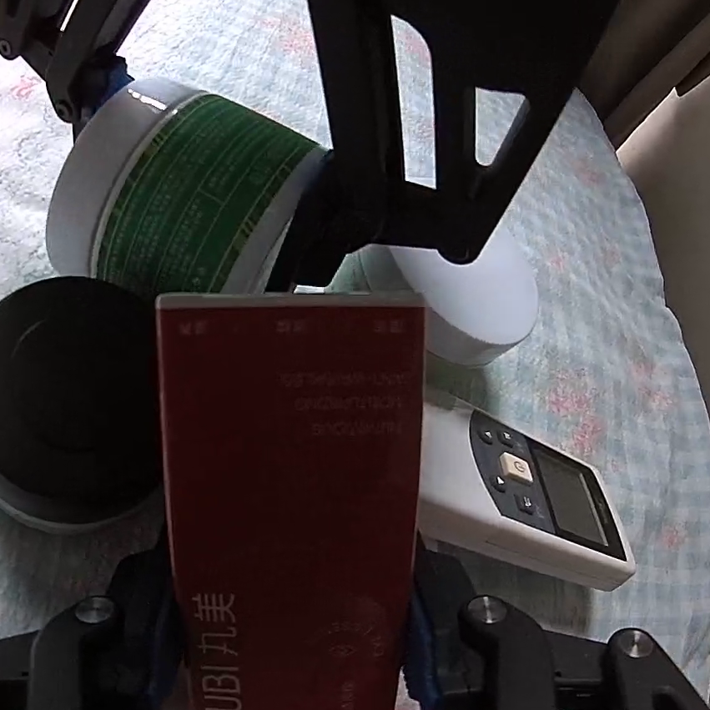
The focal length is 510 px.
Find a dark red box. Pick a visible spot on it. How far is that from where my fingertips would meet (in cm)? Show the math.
Where the fingertips would meet: at (286, 511), depth ≈ 12.9 cm
Dark red box: at (294, 446), depth ≈ 7.6 cm
Forward = object depth − fingertip depth = 7.6 − 12.9 = -5.3 cm
Right of the fingertips ≈ 0.1 cm
Down from the fingertips ≈ -2.5 cm
Straight-line distance = √(forward² + right² + down²) = √((-5.3)² + 0.1² + (-2.5)²) = 5.9 cm
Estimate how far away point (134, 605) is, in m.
0.077
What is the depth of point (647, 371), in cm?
24.7
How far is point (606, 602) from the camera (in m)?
0.169
